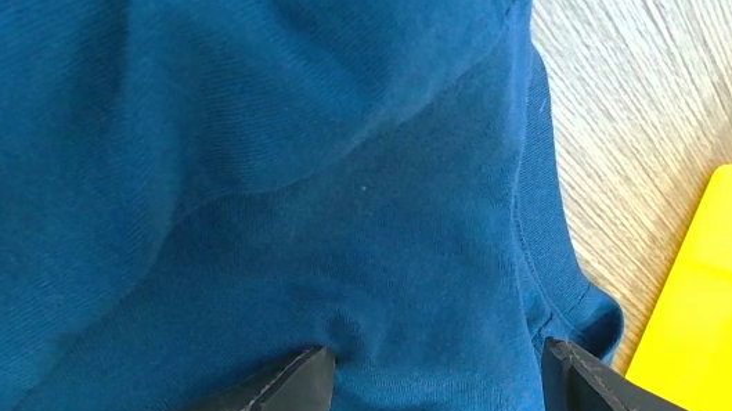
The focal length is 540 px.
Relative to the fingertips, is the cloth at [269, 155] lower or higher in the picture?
higher
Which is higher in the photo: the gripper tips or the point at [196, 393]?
the gripper tips
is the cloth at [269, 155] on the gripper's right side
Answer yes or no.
no
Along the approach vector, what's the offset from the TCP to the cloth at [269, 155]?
1.2 cm
